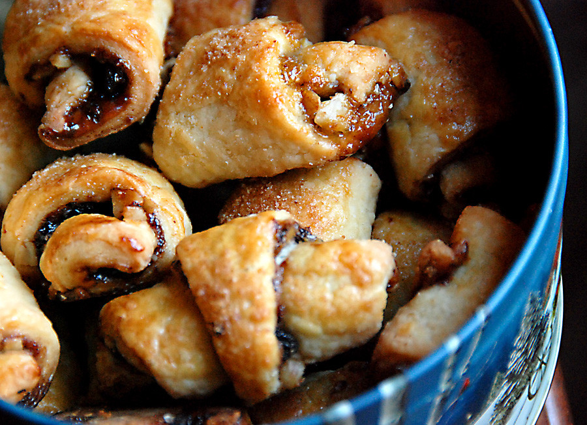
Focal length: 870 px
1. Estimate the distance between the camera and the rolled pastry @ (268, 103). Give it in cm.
17.3 centimeters.
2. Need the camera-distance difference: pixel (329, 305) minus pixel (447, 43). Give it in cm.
-3.1 centimeters.
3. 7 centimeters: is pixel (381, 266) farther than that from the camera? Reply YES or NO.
YES.
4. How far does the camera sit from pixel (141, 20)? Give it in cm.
18.5 centimeters.
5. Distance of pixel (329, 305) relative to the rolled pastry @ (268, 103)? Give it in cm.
4.4 centimeters.
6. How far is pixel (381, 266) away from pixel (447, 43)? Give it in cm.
5.7 centimeters.
